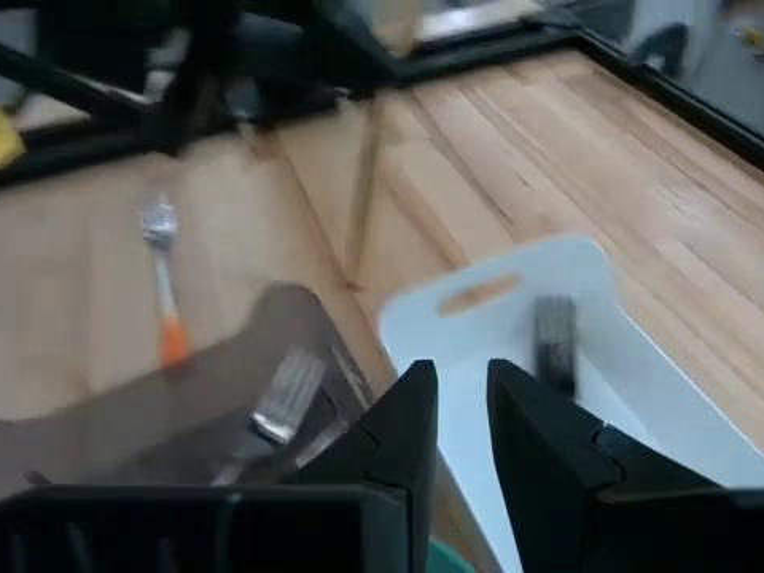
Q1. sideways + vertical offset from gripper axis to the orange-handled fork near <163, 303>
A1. Left by 20.4 cm, down by 8.9 cm.

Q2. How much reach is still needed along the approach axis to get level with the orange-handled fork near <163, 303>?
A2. Approximately 26.2 cm.

